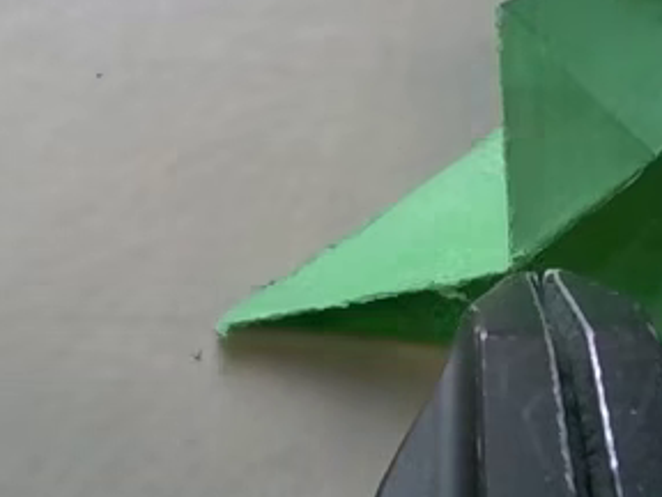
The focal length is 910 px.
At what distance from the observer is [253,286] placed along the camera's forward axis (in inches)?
6.14

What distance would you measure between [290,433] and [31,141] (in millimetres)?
73

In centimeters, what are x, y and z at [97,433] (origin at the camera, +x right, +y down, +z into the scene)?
(-3.4, 2.8, 14.2)

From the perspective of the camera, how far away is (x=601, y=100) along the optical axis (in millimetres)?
165

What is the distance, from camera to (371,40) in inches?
7.33

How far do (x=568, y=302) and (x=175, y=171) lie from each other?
0.10 meters

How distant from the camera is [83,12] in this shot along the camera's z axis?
0.623 feet

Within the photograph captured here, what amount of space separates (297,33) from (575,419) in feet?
0.45

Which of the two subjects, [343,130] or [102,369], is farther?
[343,130]

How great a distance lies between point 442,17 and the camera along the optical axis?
18.9cm

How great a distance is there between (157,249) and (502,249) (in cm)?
5.8

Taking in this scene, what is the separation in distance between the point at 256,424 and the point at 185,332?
20 millimetres

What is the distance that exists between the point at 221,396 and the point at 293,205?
3.7cm

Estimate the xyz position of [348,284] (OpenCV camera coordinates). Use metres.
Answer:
(0.003, 0.006, 0.154)

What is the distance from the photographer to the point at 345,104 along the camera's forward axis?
0.579 ft

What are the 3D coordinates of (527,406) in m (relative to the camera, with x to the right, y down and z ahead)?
(0.015, 0.012, 0.067)

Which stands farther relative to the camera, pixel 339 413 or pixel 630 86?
pixel 630 86

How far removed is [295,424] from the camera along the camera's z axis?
14.3 centimetres

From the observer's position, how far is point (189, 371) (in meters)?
0.15

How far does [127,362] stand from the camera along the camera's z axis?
0.15 m
